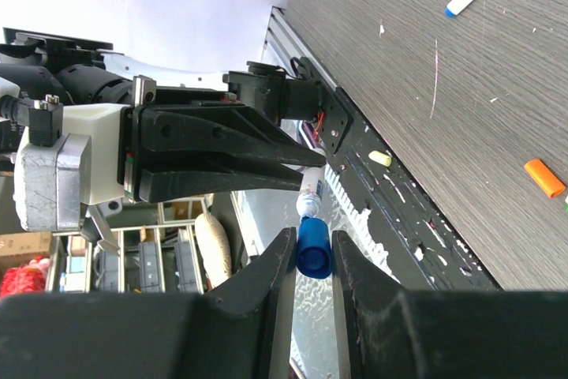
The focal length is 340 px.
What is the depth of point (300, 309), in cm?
65.7
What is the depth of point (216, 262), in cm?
120.4
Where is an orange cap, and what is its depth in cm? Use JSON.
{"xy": [548, 181], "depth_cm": 24.9}
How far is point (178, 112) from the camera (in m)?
0.209
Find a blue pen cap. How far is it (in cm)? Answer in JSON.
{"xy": [313, 245], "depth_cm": 13.2}
